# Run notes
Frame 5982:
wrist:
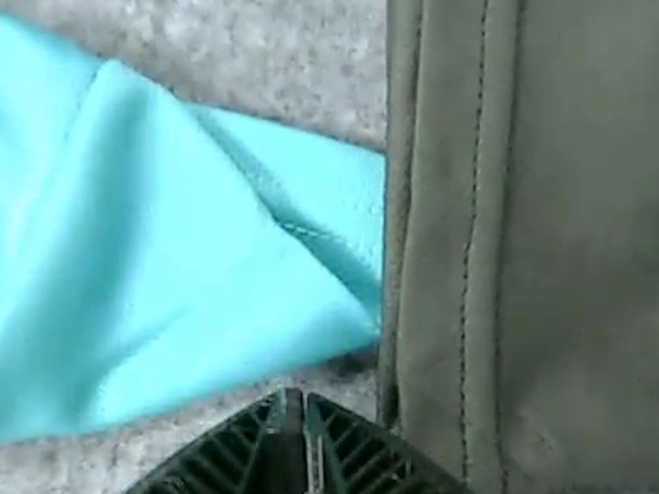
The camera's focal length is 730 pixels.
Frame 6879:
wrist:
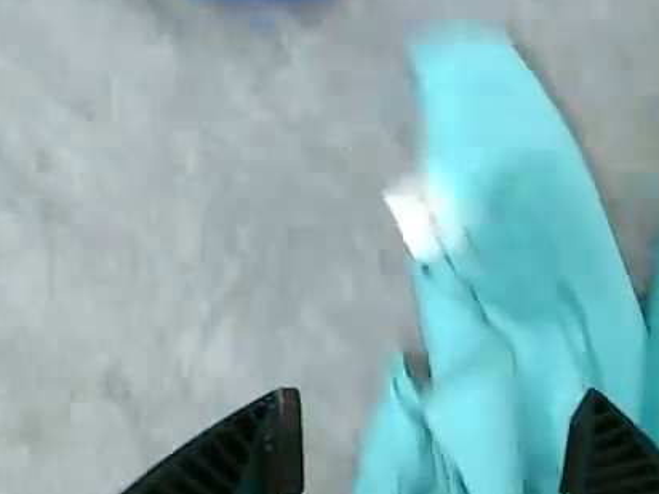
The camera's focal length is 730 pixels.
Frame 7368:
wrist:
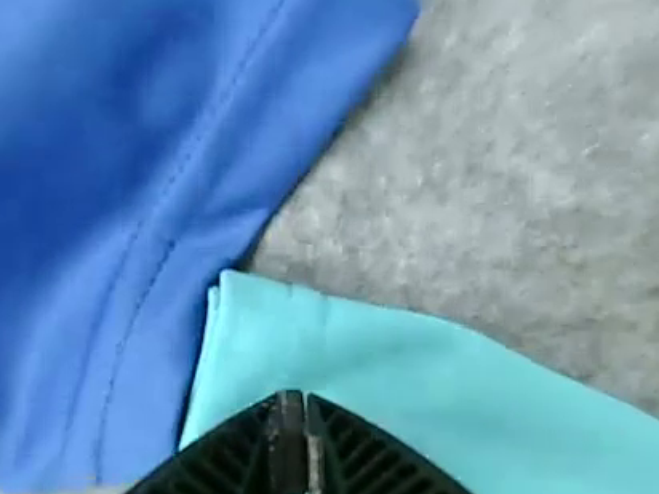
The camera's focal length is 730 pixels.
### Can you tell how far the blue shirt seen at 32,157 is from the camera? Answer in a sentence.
The scene depth at the blue shirt seen at 32,157 is 11.2 centimeters.

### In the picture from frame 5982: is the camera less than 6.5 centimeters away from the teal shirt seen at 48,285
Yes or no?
no

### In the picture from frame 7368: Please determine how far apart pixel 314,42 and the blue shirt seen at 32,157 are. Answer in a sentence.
As the crow flies, pixel 314,42 to the blue shirt seen at 32,157 is 4.7 centimeters.

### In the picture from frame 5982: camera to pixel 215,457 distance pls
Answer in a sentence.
The camera sees pixel 215,457 at a depth of 10.7 centimeters.

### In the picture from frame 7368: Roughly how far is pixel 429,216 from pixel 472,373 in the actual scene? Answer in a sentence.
The distance from pixel 429,216 to pixel 472,373 is 3.0 centimeters.

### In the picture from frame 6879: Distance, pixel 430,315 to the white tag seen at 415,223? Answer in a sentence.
As the crow flies, pixel 430,315 to the white tag seen at 415,223 is 2.8 centimeters.

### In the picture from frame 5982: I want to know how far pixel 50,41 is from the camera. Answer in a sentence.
In camera coordinates, pixel 50,41 has a depth of 12.3 centimeters.

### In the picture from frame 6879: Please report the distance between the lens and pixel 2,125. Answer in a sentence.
The estimated depth of pixel 2,125 from the camera is 20.1 centimeters.

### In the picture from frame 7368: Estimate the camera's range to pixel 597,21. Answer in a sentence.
Seen from the camera, pixel 597,21 lies at a depth of 13.3 centimeters.

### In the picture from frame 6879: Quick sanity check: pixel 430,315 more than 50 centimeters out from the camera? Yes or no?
no

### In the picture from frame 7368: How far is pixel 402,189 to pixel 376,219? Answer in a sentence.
The segment joining pixel 402,189 and pixel 376,219 has a length of 0.7 centimeters.

